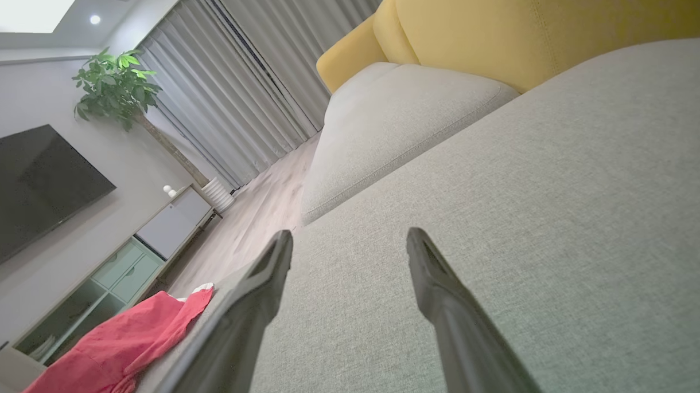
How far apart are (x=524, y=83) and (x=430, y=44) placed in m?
0.640

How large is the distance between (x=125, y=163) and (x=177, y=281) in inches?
58.11

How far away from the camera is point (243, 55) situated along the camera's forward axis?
11.152 feet

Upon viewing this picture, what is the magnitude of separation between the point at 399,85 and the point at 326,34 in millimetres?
2775

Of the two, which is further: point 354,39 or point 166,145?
point 166,145

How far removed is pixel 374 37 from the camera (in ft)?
8.208

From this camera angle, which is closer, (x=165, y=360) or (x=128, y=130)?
(x=165, y=360)

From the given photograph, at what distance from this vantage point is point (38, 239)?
1789 mm

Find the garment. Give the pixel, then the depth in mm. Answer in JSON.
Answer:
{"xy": [121, 346], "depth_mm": 385}

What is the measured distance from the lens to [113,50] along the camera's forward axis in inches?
128.78

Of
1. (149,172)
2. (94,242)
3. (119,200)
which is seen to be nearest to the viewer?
(94,242)

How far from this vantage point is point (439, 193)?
30.9 cm

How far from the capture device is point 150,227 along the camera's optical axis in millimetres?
2237

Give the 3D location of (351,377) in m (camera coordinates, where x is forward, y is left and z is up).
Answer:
(0.195, -0.001, -0.131)

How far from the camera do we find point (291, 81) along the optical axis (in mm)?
3523

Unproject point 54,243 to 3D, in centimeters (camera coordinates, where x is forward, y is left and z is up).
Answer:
(191.7, 214.3, -33.7)

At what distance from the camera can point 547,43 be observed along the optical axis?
0.490 m

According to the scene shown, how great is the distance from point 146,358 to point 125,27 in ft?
13.692

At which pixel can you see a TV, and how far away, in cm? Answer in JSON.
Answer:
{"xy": [30, 187], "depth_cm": 189.1}
